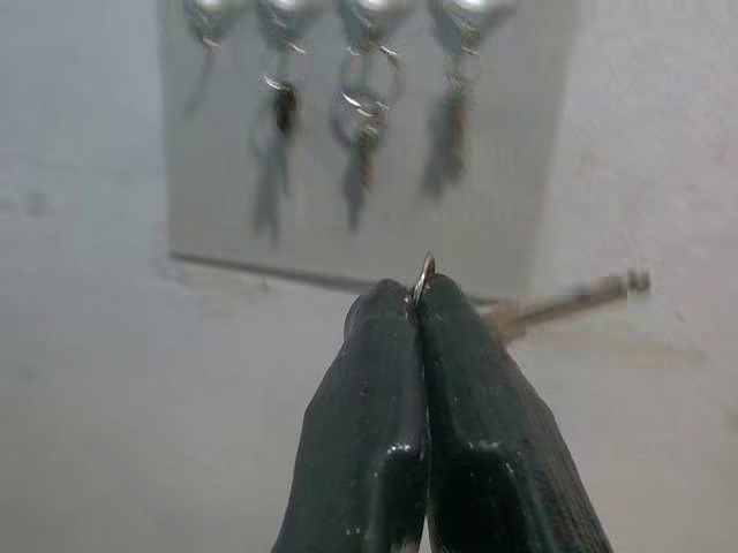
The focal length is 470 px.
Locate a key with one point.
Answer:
(565, 304)

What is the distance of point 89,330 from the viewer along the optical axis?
45.4cm

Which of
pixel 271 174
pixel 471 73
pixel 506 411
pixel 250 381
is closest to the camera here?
pixel 506 411

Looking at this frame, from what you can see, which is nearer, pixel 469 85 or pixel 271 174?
pixel 469 85

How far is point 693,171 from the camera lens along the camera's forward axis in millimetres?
275

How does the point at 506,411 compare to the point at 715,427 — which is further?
the point at 715,427

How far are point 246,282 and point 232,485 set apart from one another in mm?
216

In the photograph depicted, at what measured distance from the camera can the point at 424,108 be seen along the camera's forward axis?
296 mm

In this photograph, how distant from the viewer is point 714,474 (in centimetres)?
32.4

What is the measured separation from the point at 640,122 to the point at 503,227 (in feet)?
0.32

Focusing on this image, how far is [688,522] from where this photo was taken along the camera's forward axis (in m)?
0.34

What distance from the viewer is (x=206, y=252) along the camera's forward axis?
38.4cm

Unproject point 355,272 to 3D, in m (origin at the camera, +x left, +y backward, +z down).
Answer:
(0.010, -0.347, 0.001)

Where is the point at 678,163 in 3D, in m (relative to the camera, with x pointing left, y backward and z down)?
(-0.182, -0.276, -0.063)

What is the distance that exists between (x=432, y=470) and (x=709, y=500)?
37.7 cm

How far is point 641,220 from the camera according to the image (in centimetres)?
29.0

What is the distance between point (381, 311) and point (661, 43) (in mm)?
275

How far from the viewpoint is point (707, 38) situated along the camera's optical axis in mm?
254
